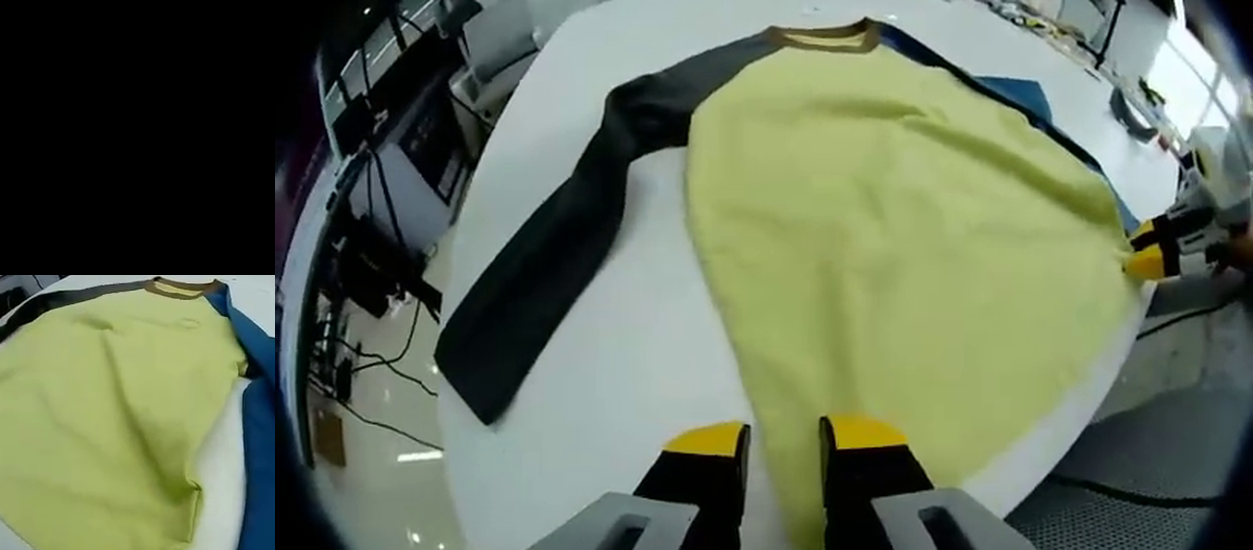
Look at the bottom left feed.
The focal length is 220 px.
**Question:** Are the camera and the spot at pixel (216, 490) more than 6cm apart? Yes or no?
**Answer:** Yes.

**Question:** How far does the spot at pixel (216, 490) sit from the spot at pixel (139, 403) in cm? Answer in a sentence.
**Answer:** The distance of the spot at pixel (139, 403) from the spot at pixel (216, 490) is about 8.9cm.

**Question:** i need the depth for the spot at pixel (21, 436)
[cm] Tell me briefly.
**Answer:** The depth of the spot at pixel (21, 436) is 18.1cm.

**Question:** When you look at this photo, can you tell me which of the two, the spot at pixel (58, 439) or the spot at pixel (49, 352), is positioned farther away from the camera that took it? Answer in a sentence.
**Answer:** Of the pair the spot at pixel (58, 439) and the spot at pixel (49, 352), the one farther out is the spot at pixel (49, 352).

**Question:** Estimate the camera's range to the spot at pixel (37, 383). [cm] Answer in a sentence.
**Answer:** The camera is separated from the spot at pixel (37, 383) by 22.5cm.

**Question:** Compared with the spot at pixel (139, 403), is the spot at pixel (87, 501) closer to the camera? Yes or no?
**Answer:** Yes.

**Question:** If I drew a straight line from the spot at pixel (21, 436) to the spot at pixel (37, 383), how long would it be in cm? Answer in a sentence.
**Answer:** The 3D distance between the spot at pixel (21, 436) and the spot at pixel (37, 383) comes to 7.0cm.

